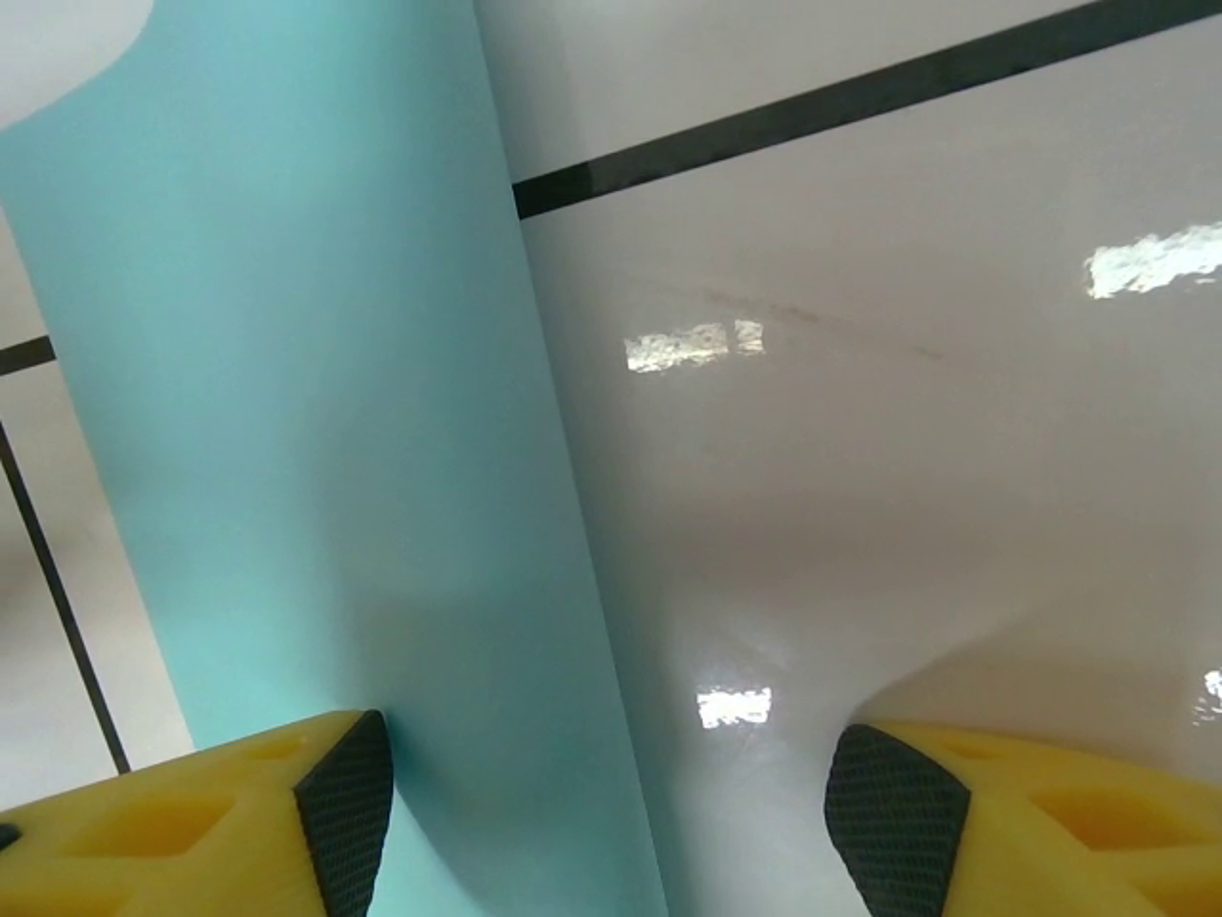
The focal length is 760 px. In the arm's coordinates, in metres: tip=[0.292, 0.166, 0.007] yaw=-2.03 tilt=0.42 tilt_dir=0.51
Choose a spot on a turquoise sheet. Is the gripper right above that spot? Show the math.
Turquoise sheet: pixel (264, 224)
Where the gripper would land: (632, 735)
Offset right in the picture ≈ -0.046 m
Offset up in the picture ≈ 0.064 m
Picture right, in the arm's axes = (cos(yaw), sin(yaw)) = (cos(-2.03), sin(-2.03)) = (-0.443, -0.896)
Picture up, in the arm's axes = (-sin(yaw), cos(yaw)) = (0.896, -0.443)
Move = offset right × picture right + offset up × picture up = -0.046 × (-0.443, -0.896) + 0.064 × (0.896, -0.443) = (0.078, 0.013) m
Goal = tip + move = (0.292, 0.166) + (0.078, 0.013) = (0.370, 0.179) m
Distance to move = √(0.078² + 0.013²) = 0.079 m
Lined up (within 0.02 m)? 0.079 ≥ 0.02, so no
